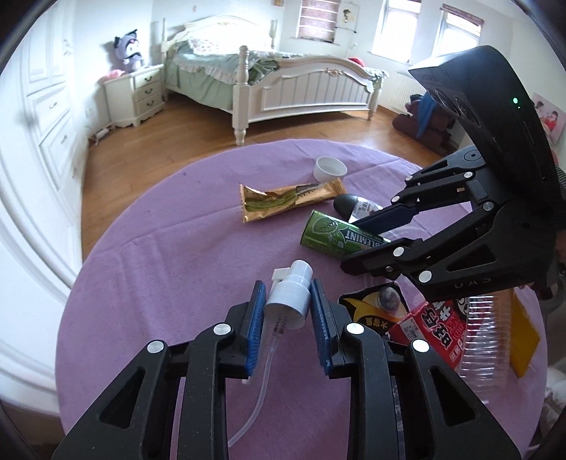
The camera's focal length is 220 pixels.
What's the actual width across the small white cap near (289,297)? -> 0.7 in
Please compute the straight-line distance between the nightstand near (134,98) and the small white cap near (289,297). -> 97.5 in
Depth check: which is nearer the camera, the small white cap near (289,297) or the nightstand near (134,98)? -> the small white cap
